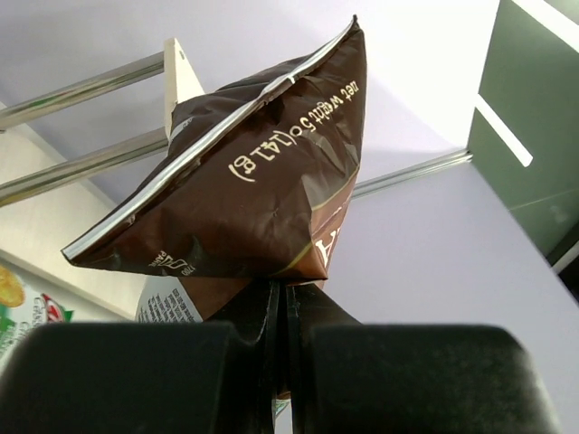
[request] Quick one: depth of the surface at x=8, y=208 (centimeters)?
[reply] Maybe 47 centimeters.
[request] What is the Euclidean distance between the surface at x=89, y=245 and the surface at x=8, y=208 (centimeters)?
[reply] roughly 50 centimeters
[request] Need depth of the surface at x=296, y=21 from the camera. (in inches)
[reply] Looks like 25 inches.
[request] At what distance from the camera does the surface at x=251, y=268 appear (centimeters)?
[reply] About 10 centimeters from the camera.
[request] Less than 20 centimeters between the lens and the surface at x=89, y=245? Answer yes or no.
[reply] yes
